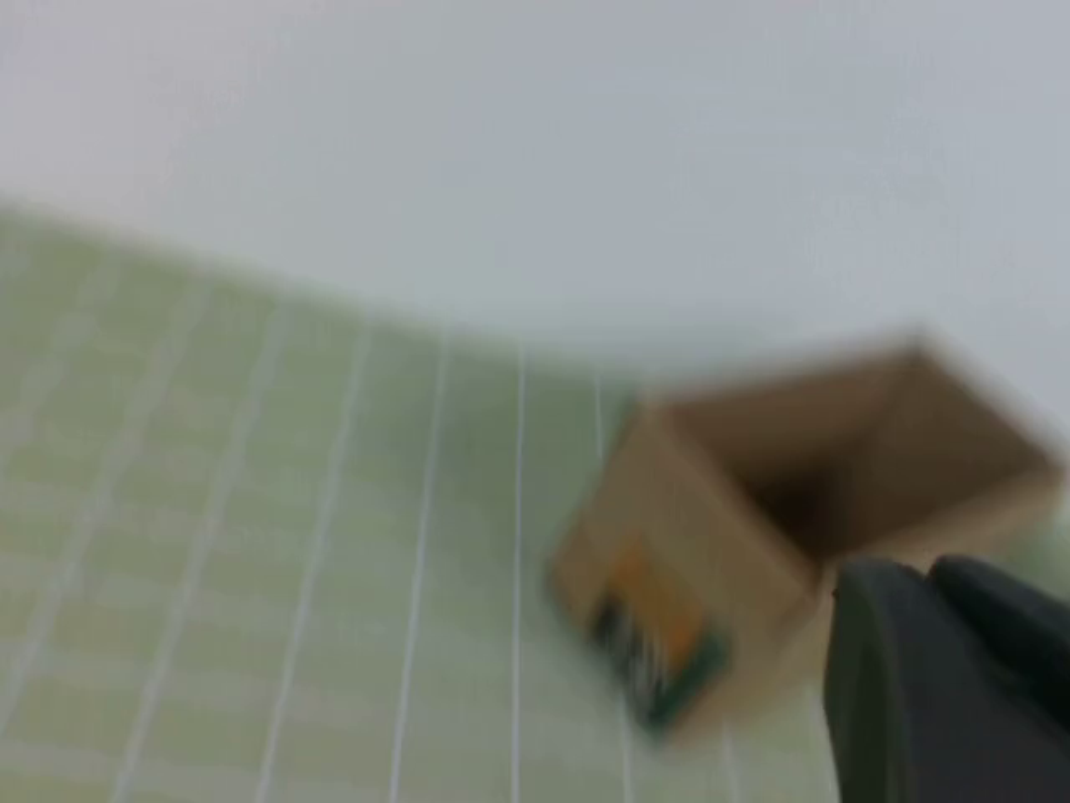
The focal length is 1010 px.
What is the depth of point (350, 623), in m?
0.46
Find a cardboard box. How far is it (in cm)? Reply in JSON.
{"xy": [719, 522], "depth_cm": 40.0}
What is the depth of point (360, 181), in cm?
58.1
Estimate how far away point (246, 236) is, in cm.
61.3
